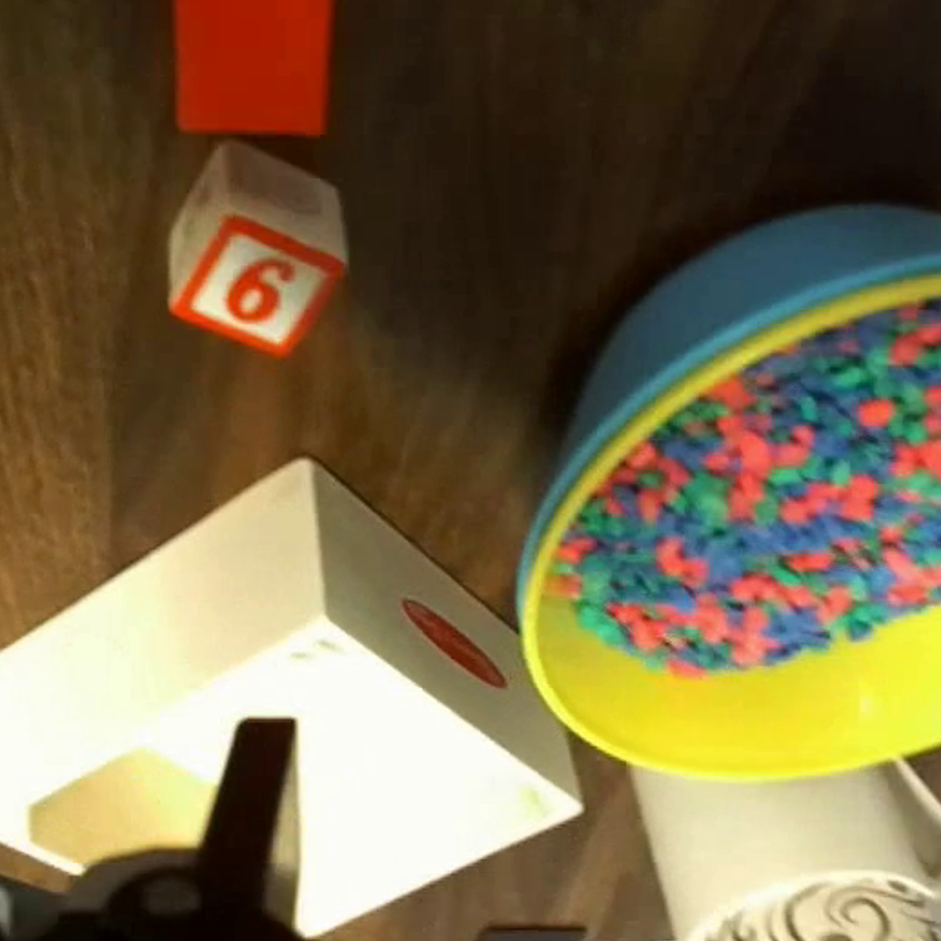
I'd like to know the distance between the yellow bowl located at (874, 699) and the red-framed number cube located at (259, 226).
About 9.3 in apart.
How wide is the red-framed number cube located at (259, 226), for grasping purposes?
1.5 in, roughly.
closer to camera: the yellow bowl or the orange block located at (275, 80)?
The orange block, by the look of it.
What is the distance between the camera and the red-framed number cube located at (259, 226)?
Its depth is about 11.0 in.
